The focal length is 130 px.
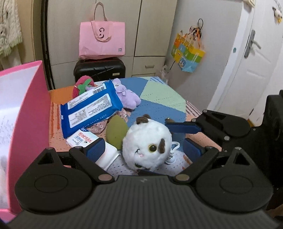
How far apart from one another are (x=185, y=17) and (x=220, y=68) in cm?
56.1

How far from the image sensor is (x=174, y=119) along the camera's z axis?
291 millimetres

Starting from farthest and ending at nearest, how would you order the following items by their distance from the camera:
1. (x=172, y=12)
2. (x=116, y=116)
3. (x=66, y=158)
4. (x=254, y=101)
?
(x=254, y=101)
(x=172, y=12)
(x=116, y=116)
(x=66, y=158)

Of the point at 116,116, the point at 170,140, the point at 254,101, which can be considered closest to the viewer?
the point at 170,140

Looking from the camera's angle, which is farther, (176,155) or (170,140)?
(176,155)

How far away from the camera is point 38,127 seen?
0.150 metres

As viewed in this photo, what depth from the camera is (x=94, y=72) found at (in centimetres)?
78.0

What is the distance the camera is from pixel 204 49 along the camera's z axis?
77.6 cm

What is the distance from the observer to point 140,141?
6.28 inches

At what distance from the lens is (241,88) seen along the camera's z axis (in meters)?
0.832

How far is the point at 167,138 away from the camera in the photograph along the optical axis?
0.555 feet

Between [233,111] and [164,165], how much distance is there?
3.690 ft

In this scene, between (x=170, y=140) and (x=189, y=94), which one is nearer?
(x=170, y=140)

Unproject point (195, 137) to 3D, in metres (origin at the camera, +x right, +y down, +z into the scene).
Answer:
(0.110, 0.061, 0.254)

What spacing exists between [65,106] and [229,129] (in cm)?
28.9

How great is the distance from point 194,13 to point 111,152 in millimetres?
1099

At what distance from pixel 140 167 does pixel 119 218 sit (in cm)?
13.4

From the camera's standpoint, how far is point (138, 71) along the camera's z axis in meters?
1.194

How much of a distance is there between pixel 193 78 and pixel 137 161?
3.044 feet

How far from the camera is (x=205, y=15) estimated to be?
2.250ft

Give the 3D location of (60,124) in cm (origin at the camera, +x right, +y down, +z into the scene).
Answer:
(-16.6, 3.2, 22.7)

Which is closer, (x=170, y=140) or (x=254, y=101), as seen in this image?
(x=170, y=140)

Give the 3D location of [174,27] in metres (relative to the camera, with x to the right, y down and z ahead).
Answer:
(0.289, -0.755, 1.025)
